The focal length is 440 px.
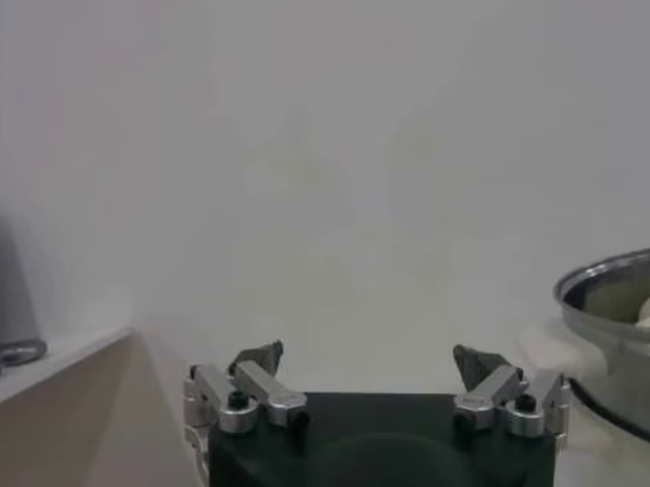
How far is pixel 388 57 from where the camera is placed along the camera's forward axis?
2.135 feet

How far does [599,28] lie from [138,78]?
70.3 centimetres

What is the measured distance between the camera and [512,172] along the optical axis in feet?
2.081

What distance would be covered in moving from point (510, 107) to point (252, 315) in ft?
1.687

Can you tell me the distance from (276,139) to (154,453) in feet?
1.910

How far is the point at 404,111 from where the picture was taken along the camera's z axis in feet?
2.144

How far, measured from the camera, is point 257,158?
696 millimetres

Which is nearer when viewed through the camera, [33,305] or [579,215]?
[579,215]

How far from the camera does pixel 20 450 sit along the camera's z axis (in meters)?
0.820

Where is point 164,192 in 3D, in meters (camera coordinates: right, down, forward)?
(-0.259, -0.083, 0.725)

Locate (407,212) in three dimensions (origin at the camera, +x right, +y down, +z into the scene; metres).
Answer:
(0.127, -0.048, 0.666)

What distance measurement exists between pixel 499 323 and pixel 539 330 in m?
0.340

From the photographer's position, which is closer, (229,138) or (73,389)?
(229,138)

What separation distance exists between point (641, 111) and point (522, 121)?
0.167 meters

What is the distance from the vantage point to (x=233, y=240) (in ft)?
2.341

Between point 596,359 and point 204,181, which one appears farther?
point 204,181

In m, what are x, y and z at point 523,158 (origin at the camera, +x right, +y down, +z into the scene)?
(0.296, -0.127, 0.630)

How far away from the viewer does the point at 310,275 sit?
69.9 cm

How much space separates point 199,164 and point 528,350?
56.9cm

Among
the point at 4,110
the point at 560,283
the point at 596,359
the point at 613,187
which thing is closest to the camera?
the point at 596,359

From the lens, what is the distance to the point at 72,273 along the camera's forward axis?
2.508ft

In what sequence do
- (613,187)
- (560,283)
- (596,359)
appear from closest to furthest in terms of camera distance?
(596,359) → (560,283) → (613,187)

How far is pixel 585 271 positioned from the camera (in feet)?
1.305
